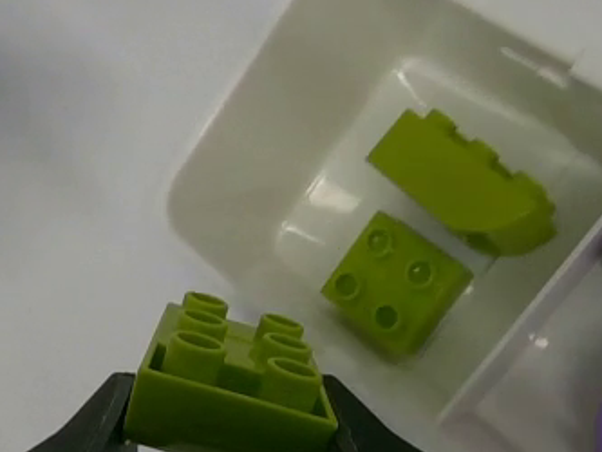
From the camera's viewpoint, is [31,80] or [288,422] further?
[31,80]

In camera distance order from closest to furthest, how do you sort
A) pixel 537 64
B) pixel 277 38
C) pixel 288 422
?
1. pixel 288 422
2. pixel 537 64
3. pixel 277 38

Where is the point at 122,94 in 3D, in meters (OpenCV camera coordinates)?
(-0.075, -0.055, 0.297)

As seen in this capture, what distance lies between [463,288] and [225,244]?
74mm

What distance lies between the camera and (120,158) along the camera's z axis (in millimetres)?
291

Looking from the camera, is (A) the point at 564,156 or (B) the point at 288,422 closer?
(B) the point at 288,422

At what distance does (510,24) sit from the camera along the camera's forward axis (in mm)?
175

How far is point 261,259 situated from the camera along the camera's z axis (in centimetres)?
24.6

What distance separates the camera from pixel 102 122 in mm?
299

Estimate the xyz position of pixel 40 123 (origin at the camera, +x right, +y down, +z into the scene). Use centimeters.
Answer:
(-11.7, -4.6, 31.4)

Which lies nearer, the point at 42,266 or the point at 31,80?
the point at 42,266

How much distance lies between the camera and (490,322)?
21.5 centimetres

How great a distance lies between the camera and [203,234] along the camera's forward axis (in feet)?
0.710

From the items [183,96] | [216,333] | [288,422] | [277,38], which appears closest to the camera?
[288,422]

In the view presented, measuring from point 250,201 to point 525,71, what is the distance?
0.299ft

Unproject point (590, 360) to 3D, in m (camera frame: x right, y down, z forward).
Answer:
(0.080, 0.038, 0.202)

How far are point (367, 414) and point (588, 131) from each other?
0.114 meters

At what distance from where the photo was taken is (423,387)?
0.719 feet

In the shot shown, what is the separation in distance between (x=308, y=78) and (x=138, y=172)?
0.313 feet

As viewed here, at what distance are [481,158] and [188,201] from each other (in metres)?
0.083

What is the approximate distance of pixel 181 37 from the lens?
289 millimetres

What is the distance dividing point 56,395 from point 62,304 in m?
0.038

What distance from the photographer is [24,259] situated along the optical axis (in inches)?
11.95
